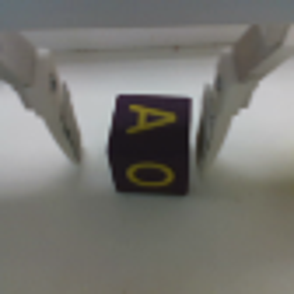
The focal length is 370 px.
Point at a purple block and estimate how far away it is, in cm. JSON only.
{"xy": [148, 148], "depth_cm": 15.7}
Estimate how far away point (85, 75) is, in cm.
23.2
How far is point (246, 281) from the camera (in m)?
0.150
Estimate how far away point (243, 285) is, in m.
0.150
